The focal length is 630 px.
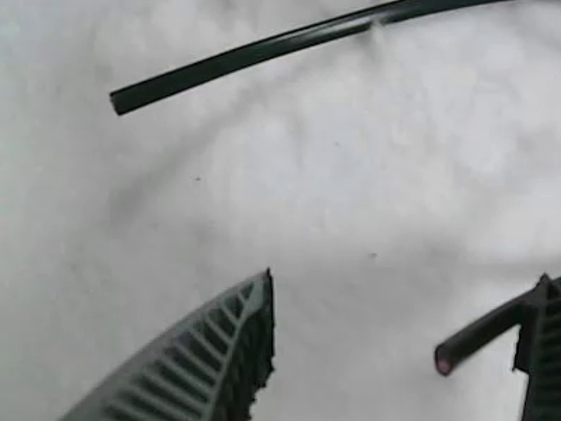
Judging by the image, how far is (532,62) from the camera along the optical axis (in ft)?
0.461

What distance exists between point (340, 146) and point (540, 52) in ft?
0.167

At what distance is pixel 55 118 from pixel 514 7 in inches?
4.94

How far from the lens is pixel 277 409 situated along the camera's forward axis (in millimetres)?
157

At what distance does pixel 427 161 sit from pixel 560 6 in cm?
4.6

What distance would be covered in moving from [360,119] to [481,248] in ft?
0.137

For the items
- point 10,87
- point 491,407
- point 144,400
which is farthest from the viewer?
point 10,87

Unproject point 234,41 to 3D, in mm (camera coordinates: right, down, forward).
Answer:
(-12, -44, 164)

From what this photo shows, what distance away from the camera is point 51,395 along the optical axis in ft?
0.583

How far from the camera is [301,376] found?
0.510 ft

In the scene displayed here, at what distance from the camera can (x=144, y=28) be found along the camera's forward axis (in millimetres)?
173

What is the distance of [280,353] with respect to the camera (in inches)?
6.19

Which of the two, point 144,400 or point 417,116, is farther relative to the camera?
point 417,116

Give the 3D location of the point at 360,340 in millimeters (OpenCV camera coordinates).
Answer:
(19, 31, 151)

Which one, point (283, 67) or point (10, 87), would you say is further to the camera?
point (10, 87)

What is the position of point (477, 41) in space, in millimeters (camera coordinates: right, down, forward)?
(46, -40, 144)

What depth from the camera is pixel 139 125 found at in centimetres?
17.2

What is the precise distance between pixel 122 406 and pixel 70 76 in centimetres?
11.5

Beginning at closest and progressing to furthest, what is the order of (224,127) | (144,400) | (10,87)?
(144,400) → (224,127) → (10,87)

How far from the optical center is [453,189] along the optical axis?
0.145 m

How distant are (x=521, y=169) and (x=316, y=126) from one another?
0.049 metres

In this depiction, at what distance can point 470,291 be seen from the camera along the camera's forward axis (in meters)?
0.143
